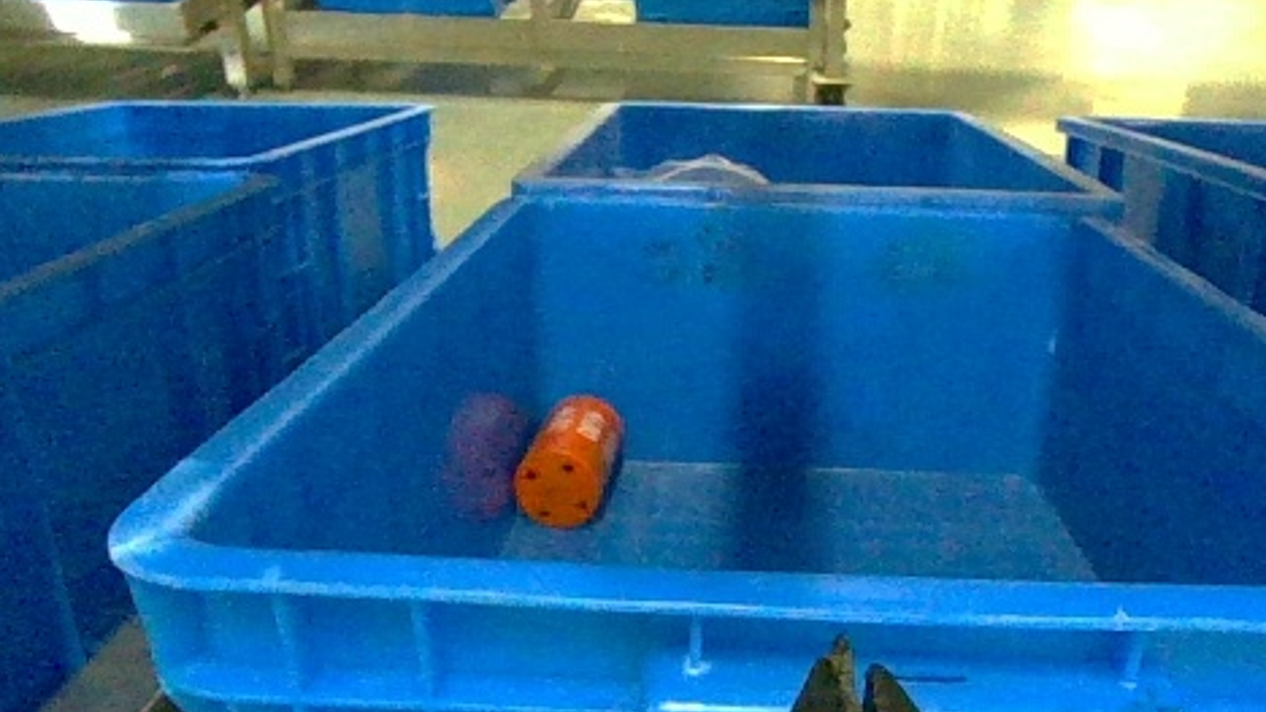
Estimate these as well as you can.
max dimension of the orange cap near <569, 464> (cm):
7.4
the orange cap near <569, 464> est. width (cm):
4.3
the orange cap near <569, 464> → the crate near <1240, 198> length (cm):
46.1
the crate near <1240, 198> or the orange cap near <569, 464> in front:
orange cap
